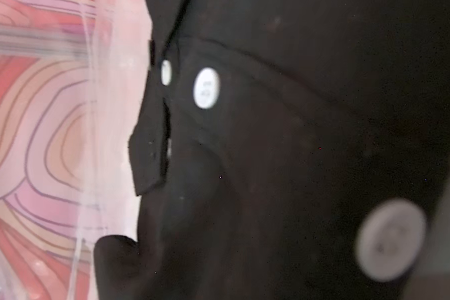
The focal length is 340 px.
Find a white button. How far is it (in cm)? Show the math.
Location: (208, 79)
Endpoints: (206, 67), (206, 108)
Size in pixels = 108 − 67 = 41 px
Actual size ≈ 1.1 cm
Depth = focal length × actual size / size in pixels = 340 × 1.1 / 41 = 9.1 cm
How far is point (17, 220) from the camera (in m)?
0.536
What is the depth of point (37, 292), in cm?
52.2
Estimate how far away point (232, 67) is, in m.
0.086
